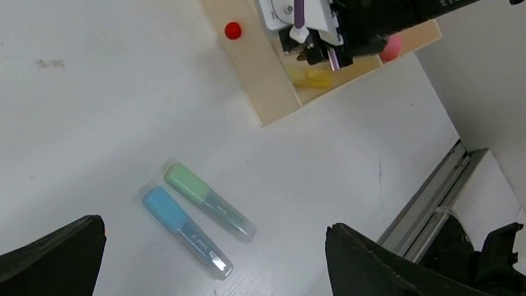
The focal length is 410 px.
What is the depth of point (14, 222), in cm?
33.9
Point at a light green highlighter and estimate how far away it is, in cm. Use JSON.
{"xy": [179, 177], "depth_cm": 41.1}
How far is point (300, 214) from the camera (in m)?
0.500
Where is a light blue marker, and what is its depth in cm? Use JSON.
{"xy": [158, 201], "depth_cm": 39.3}
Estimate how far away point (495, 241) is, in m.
0.520
